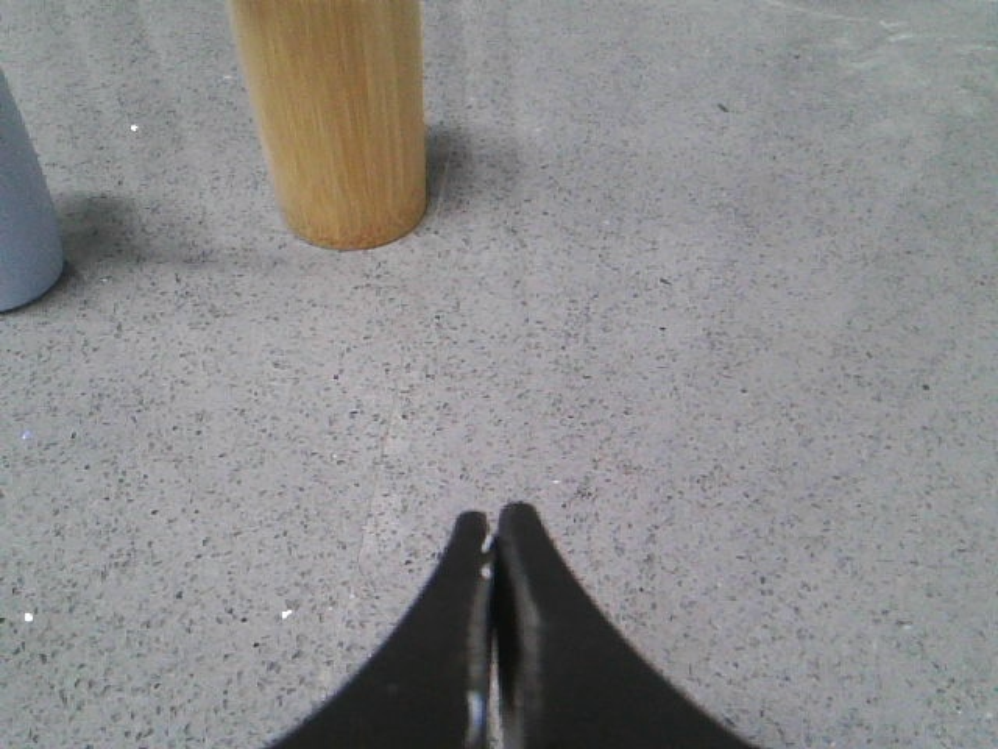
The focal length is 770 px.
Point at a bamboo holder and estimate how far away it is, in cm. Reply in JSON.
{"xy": [331, 66], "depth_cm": 31.9}
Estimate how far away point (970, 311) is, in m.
0.380
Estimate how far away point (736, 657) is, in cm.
26.4
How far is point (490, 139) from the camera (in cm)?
47.0
